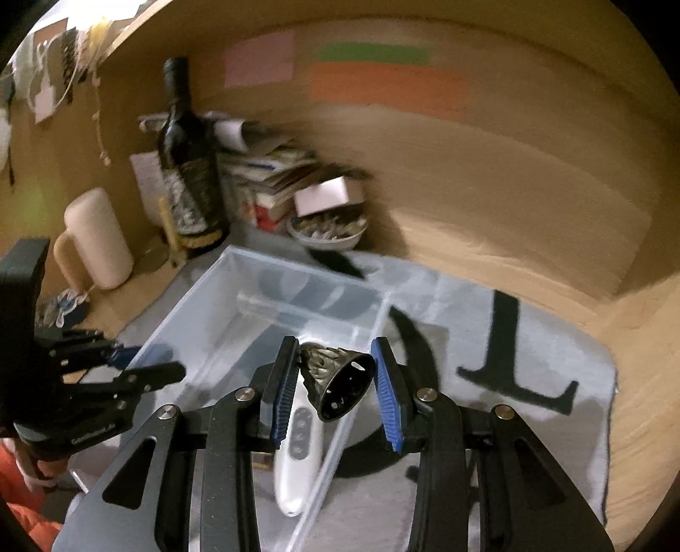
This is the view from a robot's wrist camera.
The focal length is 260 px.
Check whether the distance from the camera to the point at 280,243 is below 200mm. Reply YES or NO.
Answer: NO
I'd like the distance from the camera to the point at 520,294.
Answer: 313mm
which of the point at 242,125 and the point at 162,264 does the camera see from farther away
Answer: the point at 162,264
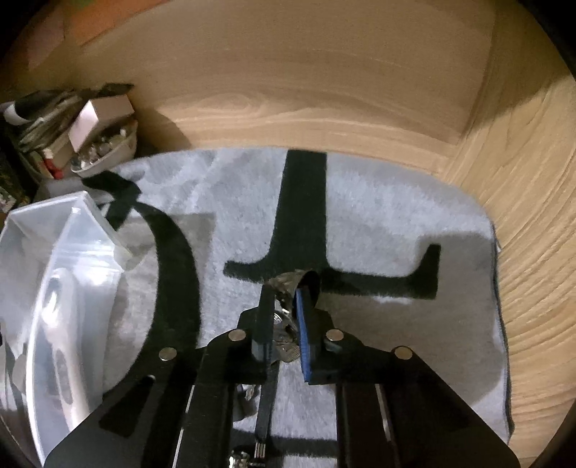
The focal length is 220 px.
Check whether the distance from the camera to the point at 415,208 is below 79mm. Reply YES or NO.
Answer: NO
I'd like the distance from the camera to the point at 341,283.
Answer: 143mm
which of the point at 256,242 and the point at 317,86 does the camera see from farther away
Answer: the point at 317,86
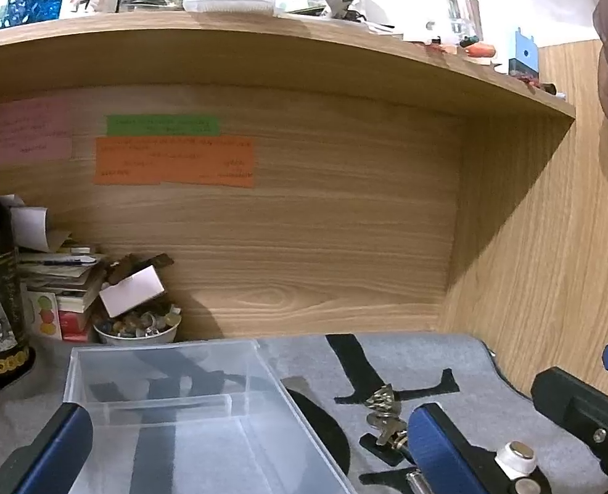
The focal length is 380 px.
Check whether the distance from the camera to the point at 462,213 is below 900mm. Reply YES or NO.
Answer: YES
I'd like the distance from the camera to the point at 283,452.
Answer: 251mm
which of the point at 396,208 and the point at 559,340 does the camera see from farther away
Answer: the point at 396,208
